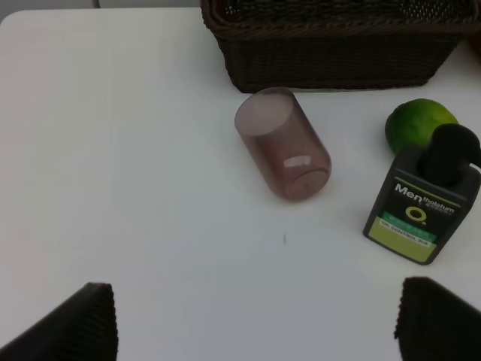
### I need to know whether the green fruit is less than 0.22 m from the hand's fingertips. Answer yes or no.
No.

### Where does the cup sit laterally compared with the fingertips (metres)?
right: 0.034

